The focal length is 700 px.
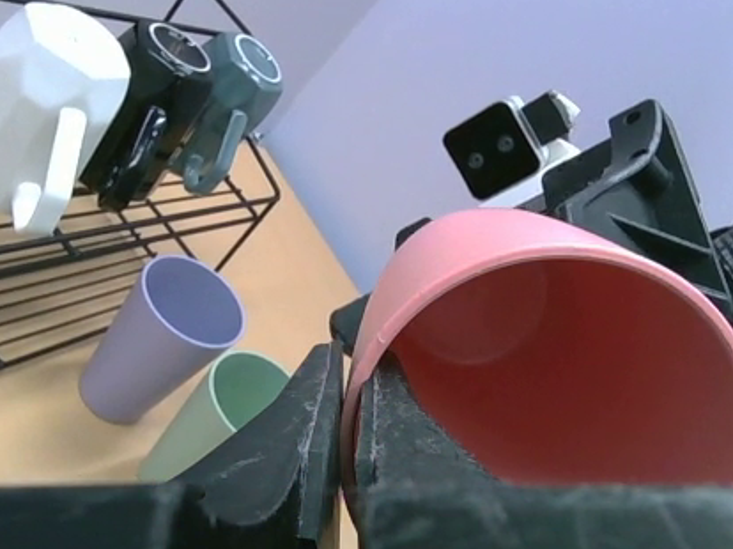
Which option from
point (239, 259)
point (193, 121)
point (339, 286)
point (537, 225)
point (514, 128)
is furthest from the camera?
point (339, 286)

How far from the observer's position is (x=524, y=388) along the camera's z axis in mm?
191

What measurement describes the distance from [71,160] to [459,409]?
29.6 centimetres

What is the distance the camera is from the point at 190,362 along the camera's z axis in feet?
1.649

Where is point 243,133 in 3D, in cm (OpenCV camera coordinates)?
(-9.8, -11.3, 56.1)

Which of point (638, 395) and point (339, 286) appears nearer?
point (638, 395)

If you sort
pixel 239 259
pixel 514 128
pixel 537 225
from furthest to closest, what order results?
pixel 239 259, pixel 514 128, pixel 537 225

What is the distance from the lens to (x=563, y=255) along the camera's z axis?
11.9 cm

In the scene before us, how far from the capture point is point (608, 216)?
0.746 feet

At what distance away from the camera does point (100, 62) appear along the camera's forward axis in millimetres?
397

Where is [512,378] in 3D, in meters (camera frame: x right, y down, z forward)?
(0.042, 0.030, 0.196)

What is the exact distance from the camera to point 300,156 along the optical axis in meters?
1.038

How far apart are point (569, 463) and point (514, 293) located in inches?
2.14

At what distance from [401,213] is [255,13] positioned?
315 mm

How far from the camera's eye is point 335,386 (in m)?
0.120

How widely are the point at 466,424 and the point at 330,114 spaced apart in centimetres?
87.5

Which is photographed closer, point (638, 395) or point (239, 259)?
point (638, 395)

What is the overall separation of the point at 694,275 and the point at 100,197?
0.384 meters

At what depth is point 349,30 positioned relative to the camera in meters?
0.994

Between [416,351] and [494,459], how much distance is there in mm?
46

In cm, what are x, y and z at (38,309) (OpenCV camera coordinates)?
(-27.0, 2.8, 57.4)

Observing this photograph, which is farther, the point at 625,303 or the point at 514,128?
the point at 514,128

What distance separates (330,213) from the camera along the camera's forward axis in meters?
1.008
